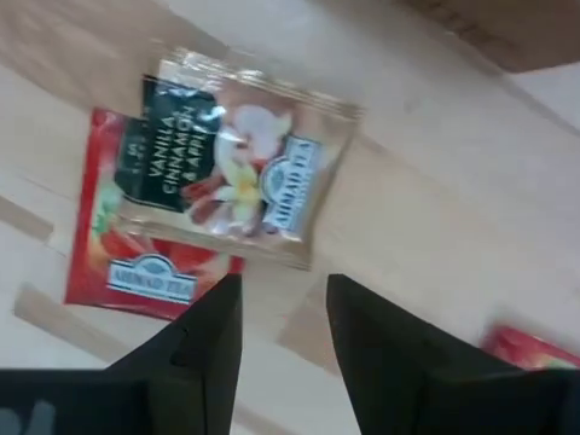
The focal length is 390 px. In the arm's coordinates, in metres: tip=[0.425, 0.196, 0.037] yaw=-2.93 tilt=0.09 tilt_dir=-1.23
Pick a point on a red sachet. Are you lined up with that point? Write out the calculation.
Red sachet: pixel (138, 273)
Spot straight below the gripper: (276, 236)
Error right in the image ~ -0.054 m
Error up in the image ~ -0.015 m
Image right, in the arm's axes = (cos(yaw), sin(yaw)) = (cos(-2.93), sin(-2.93)) = (-0.978, -0.210)
Image up, in the arm's axes = (-sin(yaw), cos(yaw)) = (0.210, -0.978)
Move = error right * image right + error up * image up = -0.054 * (-0.978, -0.210) + (-0.015) * (0.210, -0.978) = (0.050, 0.026) m
New position = tip + move = (0.425, 0.196) + (0.050, 0.026) = (0.475, 0.222) m
Length of the move = sqrt(0.050**2 + 0.026**2) = 0.056 m
Lined up (within 0.02 m)? 0.056 >= 0.02, so no
